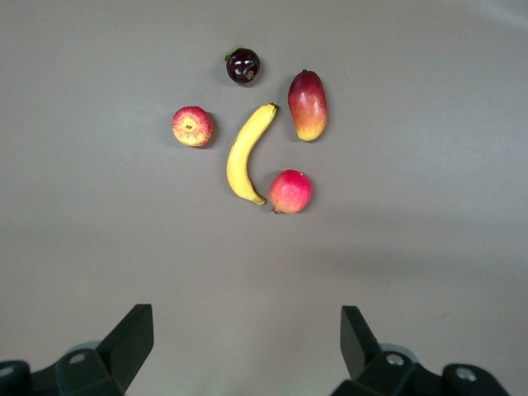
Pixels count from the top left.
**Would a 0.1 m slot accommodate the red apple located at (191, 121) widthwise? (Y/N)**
Y.

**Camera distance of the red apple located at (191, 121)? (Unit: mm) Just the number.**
561

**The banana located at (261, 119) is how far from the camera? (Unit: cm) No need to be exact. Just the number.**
58

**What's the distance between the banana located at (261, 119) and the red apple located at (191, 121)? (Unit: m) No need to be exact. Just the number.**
0.12

